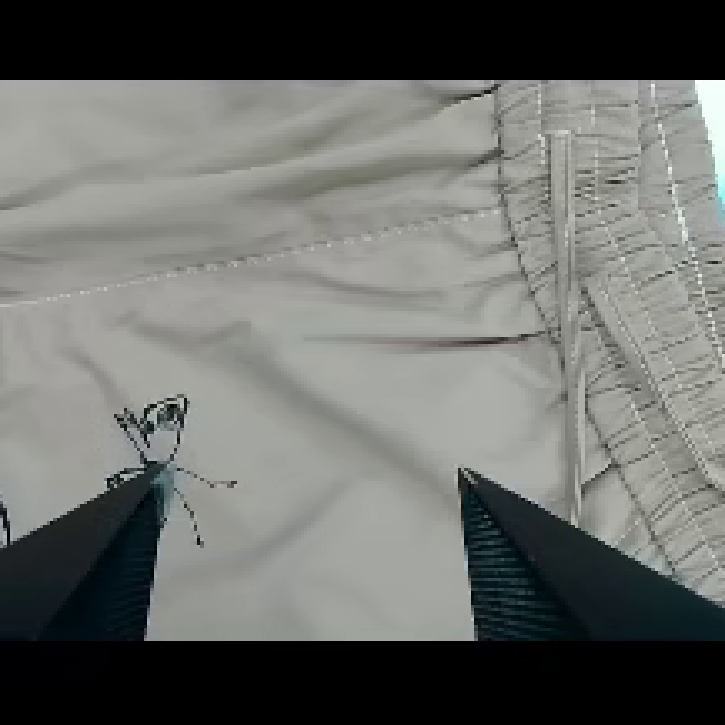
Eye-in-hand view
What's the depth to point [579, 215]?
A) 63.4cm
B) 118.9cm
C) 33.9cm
C
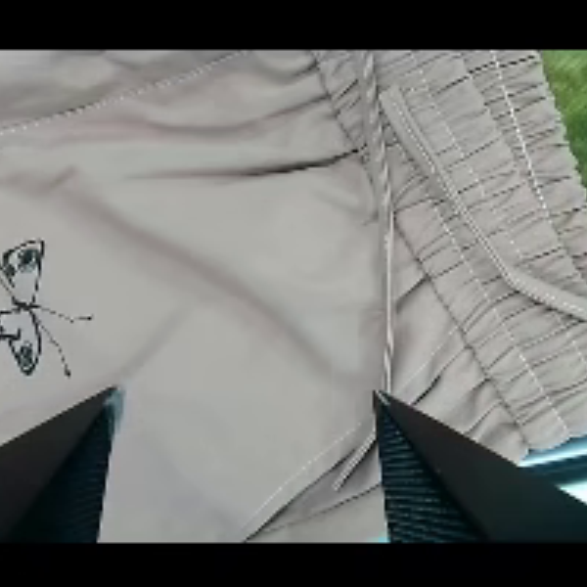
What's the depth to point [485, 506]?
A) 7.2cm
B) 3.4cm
A
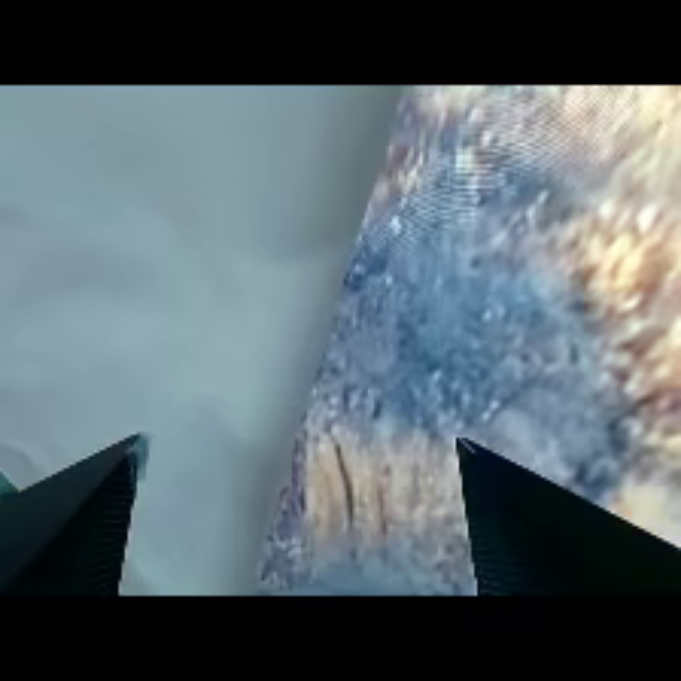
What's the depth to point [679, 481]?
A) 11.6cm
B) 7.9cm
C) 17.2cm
C
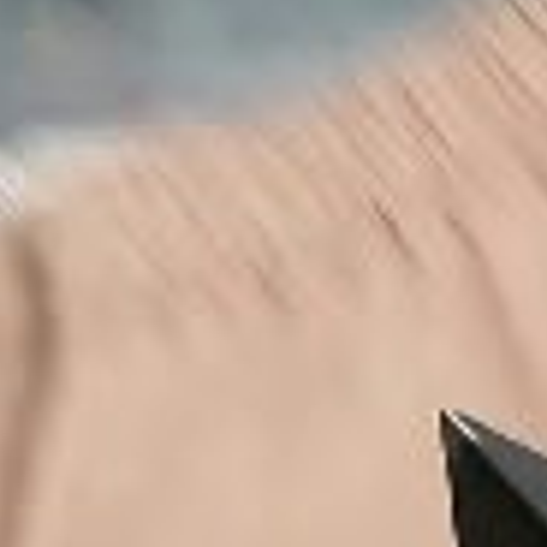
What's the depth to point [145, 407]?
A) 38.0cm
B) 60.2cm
A
